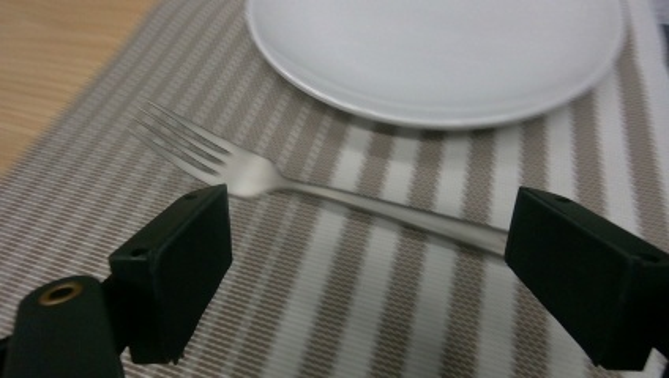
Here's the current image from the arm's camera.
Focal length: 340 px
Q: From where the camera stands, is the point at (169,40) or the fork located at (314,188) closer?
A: the fork located at (314,188)
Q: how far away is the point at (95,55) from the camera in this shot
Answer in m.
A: 0.205 metres
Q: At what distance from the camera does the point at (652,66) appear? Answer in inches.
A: 7.0 inches
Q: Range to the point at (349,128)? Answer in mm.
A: 167 millimetres
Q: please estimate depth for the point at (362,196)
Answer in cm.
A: 14.2 centimetres
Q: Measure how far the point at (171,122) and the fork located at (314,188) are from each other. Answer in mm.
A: 86 millimetres
